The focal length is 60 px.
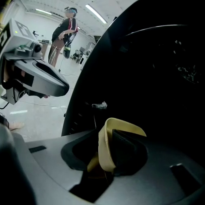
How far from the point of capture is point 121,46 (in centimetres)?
11.2

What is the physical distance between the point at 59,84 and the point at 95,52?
0.103 metres

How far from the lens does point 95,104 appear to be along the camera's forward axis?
0.203 metres

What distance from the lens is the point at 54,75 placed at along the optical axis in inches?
4.30

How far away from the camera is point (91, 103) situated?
198mm

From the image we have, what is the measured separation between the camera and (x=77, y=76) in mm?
1911

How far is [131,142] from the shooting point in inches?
2.27

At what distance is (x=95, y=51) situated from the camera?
0.113 m

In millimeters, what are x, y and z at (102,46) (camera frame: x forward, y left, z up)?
(109, 1, 125)

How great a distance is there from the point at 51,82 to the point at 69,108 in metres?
0.129

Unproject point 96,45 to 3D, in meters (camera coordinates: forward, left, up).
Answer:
(0.106, 0.014, 0.125)

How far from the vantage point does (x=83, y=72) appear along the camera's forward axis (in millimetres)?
139

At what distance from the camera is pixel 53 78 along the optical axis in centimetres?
9.5

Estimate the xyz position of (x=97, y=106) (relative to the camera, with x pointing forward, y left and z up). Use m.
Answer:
(0.206, 0.018, -0.012)
